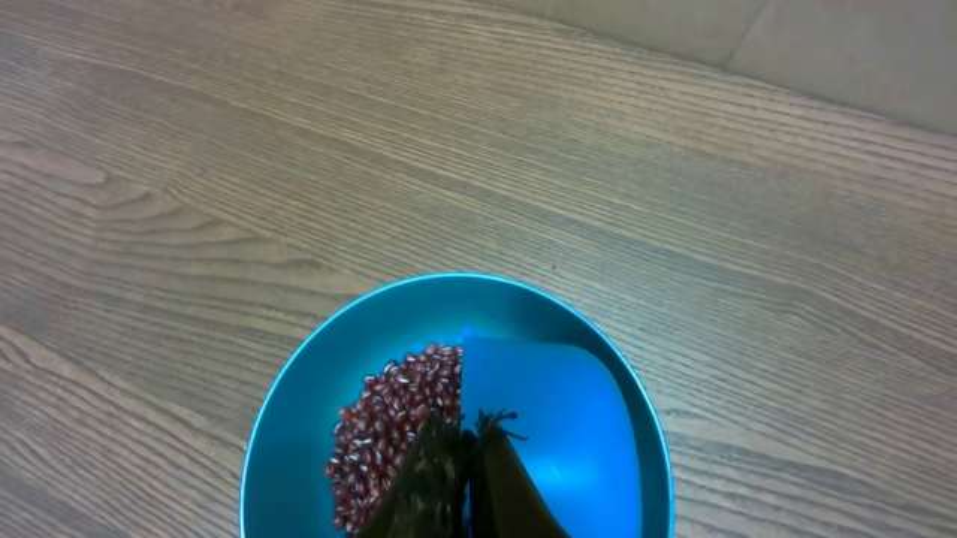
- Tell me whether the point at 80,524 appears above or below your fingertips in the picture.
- below
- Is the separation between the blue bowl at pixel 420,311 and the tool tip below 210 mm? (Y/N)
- Y
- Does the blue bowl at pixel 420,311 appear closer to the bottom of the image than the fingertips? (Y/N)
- N
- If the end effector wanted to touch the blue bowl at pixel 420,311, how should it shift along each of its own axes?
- left: 27 mm, down: 46 mm, forward: 133 mm
